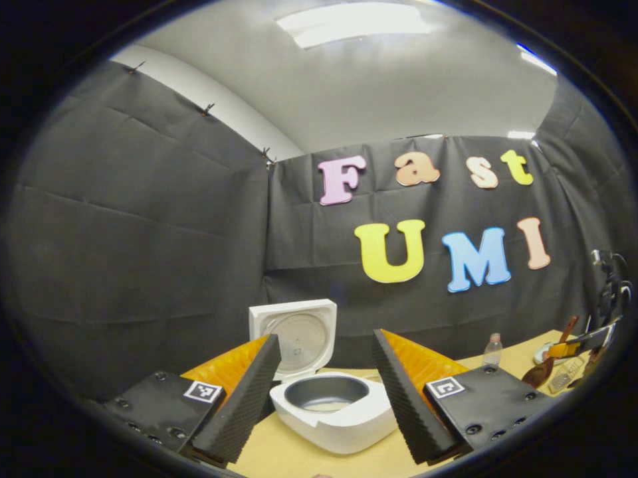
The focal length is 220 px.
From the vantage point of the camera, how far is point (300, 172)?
137.1 cm

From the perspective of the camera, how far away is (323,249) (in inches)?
43.77

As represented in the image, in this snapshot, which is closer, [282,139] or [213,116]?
[213,116]

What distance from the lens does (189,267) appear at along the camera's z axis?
76.7 cm

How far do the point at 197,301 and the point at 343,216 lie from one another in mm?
874

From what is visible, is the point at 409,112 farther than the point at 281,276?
Yes

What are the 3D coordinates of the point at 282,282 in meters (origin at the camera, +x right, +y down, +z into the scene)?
(-0.203, 0.271, 1.127)

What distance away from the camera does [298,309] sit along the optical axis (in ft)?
1.644

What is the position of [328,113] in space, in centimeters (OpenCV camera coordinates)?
(12.1, -186.8, 233.3)

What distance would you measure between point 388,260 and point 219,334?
899 mm

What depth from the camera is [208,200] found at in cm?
92.4

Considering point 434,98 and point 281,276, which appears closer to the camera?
point 281,276

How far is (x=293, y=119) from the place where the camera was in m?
2.475

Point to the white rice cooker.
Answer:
(333, 415)

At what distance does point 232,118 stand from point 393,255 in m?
2.236

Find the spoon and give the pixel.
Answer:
(536, 375)

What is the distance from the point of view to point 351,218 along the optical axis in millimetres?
1117

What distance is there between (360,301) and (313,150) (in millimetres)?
2999

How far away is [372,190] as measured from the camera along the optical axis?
3.709ft
